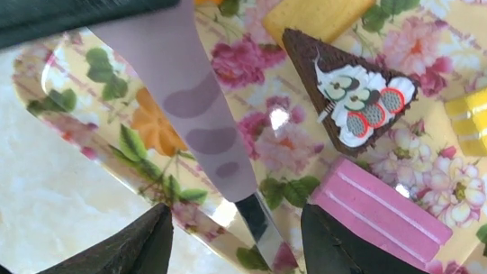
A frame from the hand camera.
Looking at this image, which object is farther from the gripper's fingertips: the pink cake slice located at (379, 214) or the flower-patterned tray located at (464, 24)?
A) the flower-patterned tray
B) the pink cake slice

A) the flower-patterned tray

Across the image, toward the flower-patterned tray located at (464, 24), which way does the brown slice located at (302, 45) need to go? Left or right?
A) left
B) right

B) right

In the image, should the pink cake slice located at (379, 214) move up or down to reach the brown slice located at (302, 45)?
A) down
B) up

B) up

